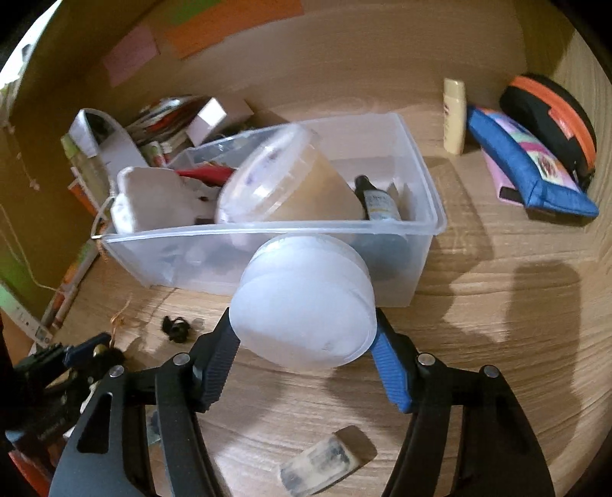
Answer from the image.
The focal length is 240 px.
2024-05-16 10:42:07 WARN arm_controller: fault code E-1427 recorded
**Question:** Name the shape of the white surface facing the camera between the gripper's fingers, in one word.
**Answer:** Round

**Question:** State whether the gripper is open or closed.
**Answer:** The gripper is partly open, with its fingers on either side of a white container.

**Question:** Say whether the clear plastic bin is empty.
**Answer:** No, it holds several items.

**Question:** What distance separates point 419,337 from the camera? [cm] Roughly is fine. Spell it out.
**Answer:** Twelve centimetres.

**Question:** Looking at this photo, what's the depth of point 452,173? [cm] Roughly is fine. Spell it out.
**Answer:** Twenty-two centimetres.

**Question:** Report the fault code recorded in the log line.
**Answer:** The recorded fault code is E-1427.

